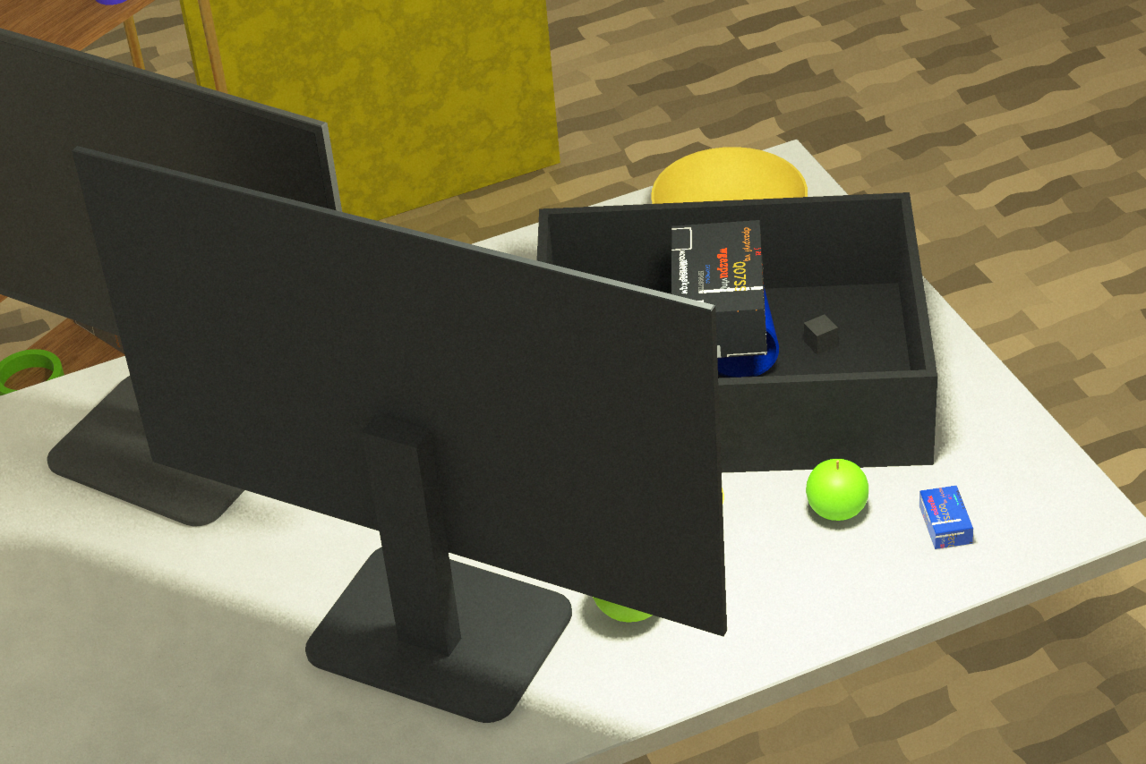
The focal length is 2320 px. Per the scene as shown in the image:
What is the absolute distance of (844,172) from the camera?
12.863 feet

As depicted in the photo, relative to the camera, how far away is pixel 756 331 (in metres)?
2.339

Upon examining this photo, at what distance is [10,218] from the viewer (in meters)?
2.322

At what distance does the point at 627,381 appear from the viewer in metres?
1.873

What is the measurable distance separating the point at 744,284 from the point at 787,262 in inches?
7.96

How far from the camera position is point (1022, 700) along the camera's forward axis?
303.2cm

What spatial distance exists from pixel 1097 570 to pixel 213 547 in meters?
0.874

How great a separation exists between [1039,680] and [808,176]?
792mm

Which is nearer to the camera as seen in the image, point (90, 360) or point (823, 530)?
point (823, 530)

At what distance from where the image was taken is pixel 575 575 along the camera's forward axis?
6.771ft

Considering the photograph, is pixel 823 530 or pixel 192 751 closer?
pixel 192 751

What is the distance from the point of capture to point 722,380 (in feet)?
7.497

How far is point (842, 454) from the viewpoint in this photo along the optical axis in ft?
7.678

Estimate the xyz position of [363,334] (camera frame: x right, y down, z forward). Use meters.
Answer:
(-0.179, -0.041, 1.982)

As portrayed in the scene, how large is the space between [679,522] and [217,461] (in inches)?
19.46

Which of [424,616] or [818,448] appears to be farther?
[818,448]

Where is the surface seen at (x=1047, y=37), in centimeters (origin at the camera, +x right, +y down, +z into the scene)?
(85.8, -62.3, 418.3)

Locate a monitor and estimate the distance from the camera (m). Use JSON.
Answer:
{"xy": [423, 420], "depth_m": 2.020}
